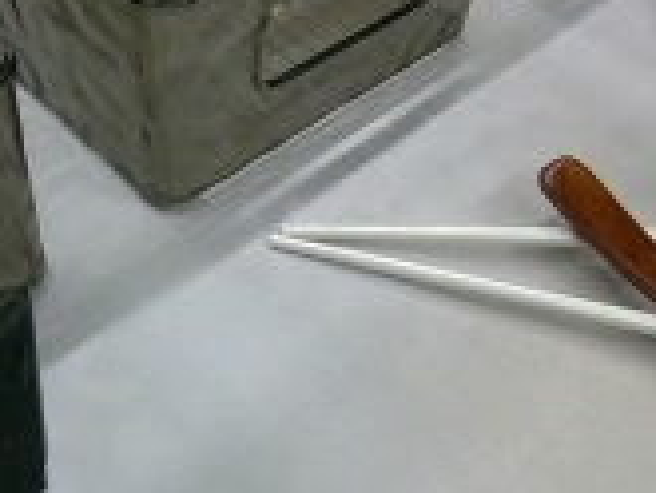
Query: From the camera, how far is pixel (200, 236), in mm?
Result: about 261 millimeters
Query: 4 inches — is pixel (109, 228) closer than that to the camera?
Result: nope
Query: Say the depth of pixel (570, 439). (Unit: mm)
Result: about 233 millimeters
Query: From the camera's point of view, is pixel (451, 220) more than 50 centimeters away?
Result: nope
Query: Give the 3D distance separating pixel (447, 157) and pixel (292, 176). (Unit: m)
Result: about 0.054 meters
